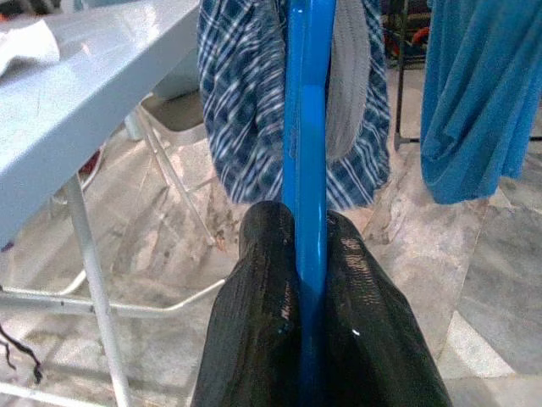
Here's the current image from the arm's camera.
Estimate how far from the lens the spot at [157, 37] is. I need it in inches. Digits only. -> 15.6
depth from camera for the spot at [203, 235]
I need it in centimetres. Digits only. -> 113.4
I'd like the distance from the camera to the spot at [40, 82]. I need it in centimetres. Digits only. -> 34.6
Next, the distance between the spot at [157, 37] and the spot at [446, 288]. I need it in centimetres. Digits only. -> 87.7
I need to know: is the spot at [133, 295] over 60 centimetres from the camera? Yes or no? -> yes
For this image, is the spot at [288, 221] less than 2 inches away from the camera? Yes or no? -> no
